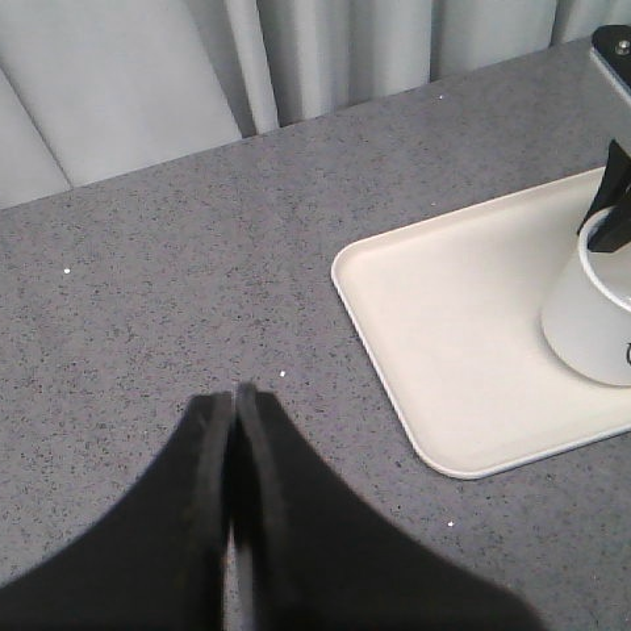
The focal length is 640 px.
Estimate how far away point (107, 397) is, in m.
0.51
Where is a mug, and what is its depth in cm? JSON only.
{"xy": [597, 308], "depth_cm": 38.2}
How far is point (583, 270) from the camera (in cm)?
38.5
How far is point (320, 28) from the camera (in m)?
0.64
